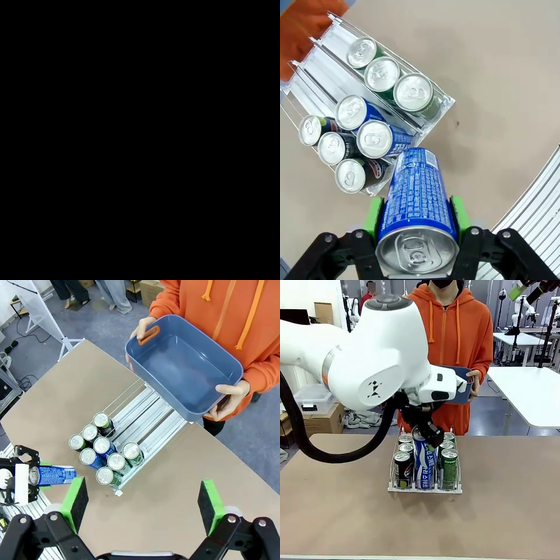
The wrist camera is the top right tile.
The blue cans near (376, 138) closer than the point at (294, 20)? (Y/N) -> Y
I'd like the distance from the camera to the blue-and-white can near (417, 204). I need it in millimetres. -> 117 millimetres
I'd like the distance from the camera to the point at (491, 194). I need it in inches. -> 14.9 inches
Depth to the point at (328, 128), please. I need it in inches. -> 13.0 inches
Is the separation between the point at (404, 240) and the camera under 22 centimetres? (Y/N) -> Y
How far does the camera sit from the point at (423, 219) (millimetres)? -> 105 millimetres
